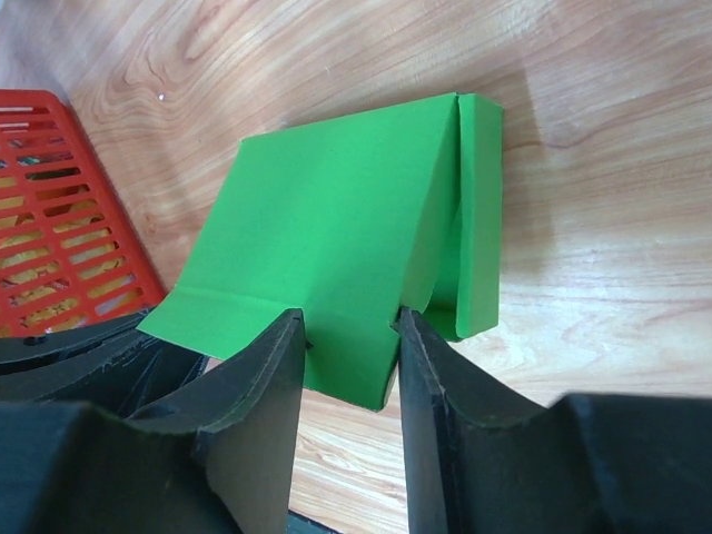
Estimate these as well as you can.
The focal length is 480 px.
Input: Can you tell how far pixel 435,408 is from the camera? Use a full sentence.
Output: Looking through the camera, pixel 435,408 is about 7.4 centimetres away.
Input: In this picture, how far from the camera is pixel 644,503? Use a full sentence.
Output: As far as I can tell, pixel 644,503 is 3.0 centimetres from the camera.
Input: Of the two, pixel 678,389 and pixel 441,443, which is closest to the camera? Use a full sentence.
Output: Of pixel 678,389 and pixel 441,443, the camera is closer to pixel 441,443.
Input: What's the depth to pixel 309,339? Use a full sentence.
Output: The distance from the camera to pixel 309,339 is 15.0 centimetres.
